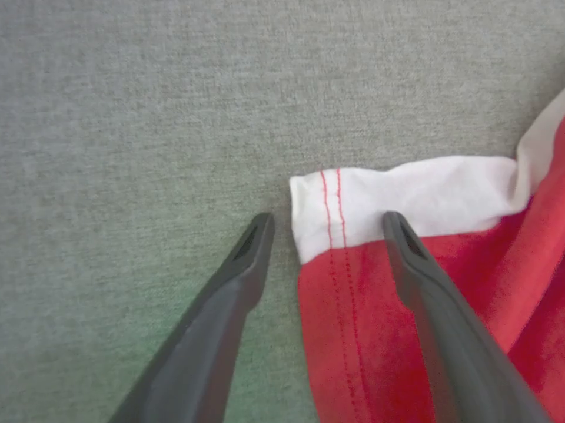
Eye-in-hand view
Give the 3D distance separating pixel (x=222, y=286) and pixel (x=293, y=307).
a) 36mm
b) 79mm
a) 36mm
What is the distance between the camera and pixel (x=293, y=307)?
a) 102mm
b) 146mm
c) 71mm
d) 208mm
a) 102mm
Give me the range from the camera to pixel (x=306, y=286).
a) 71mm
b) 102mm
b) 102mm
Which object lies further away from the lens, pixel (x=306, y=314) or pixel (x=222, y=286)?
a) pixel (x=306, y=314)
b) pixel (x=222, y=286)
a) pixel (x=306, y=314)
How far back from the lens is pixel (x=28, y=202)?
a) 211mm
b) 99mm
b) 99mm
pixel (x=220, y=291) or pixel (x=382, y=96) nearer to camera
a) pixel (x=220, y=291)
b) pixel (x=382, y=96)
a) pixel (x=220, y=291)
